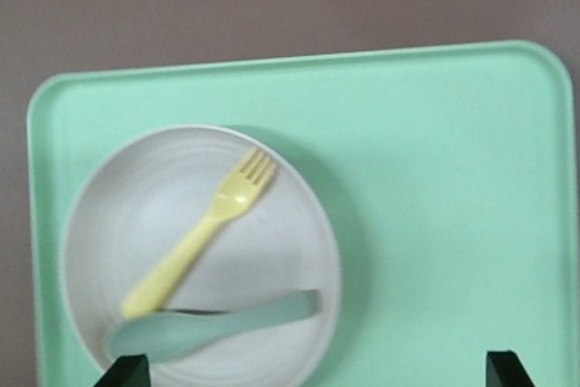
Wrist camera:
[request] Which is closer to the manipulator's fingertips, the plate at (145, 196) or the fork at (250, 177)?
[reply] The fork.
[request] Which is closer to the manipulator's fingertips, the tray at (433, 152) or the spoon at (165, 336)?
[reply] The tray.
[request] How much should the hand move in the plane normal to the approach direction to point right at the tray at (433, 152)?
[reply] Right by 0.062 m / up by 0.037 m.
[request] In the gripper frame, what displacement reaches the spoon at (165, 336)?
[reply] Left by 0.117 m / down by 0.089 m / forward by 0.213 m.
